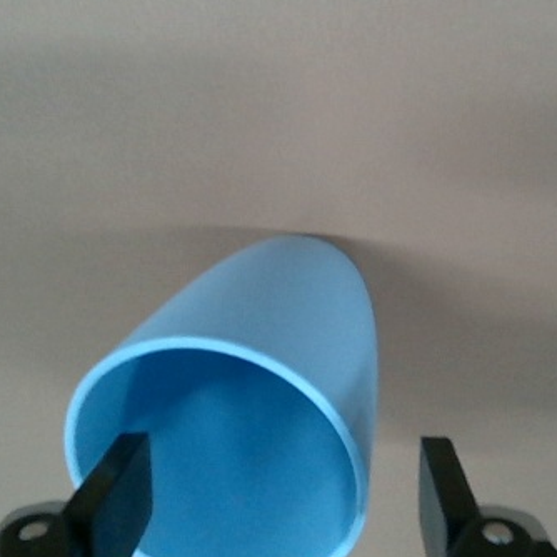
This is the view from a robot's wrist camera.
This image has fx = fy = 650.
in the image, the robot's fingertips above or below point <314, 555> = above
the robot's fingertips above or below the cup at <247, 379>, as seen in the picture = below
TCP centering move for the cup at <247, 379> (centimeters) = left 1.7, then up 0.4
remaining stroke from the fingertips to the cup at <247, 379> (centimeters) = 5.4
